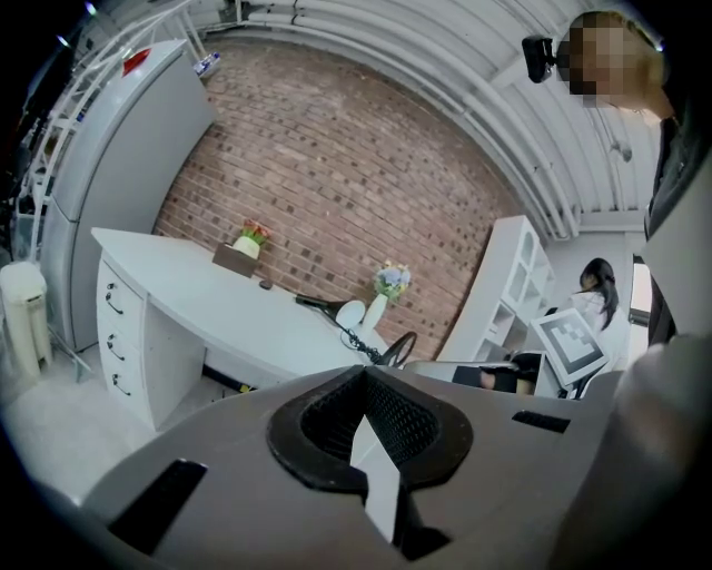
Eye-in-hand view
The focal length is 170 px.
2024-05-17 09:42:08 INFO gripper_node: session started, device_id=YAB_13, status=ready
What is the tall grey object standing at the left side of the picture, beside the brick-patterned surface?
A refrigerator
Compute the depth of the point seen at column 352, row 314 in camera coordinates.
73.5 cm.
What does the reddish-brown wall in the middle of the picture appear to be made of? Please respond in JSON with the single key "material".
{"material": "brick"}
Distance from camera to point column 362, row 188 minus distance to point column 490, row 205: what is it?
-25.3 cm.
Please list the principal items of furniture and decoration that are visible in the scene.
White desk with drawers, white shelving unit, flower arrangements
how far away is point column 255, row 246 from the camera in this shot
70.8 cm.
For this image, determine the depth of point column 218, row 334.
27.8 cm.
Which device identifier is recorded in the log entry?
YAB_13
